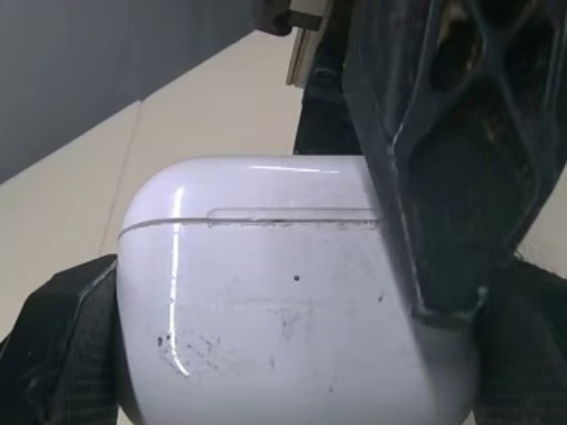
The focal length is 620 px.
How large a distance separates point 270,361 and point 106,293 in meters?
0.026

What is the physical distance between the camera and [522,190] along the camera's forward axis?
68 millimetres

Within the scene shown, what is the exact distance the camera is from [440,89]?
0.067 m

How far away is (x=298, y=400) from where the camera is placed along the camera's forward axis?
7.5cm

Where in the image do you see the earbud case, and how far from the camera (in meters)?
(287,312), 0.078 meters

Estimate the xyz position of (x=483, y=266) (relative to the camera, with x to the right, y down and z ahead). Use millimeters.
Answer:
(23, 6, 73)

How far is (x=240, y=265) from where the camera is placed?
8.1cm

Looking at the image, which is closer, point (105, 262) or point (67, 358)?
point (67, 358)

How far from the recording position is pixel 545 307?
0.071 meters

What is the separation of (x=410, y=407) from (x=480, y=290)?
0.017 metres

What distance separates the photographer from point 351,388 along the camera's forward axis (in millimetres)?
75

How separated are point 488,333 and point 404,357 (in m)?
0.014

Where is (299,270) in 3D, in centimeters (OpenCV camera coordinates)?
(0.2, 0.8, 8.1)

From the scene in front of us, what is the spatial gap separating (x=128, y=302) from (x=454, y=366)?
0.043m

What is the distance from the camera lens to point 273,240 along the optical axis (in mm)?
83

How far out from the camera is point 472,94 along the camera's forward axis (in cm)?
6.6
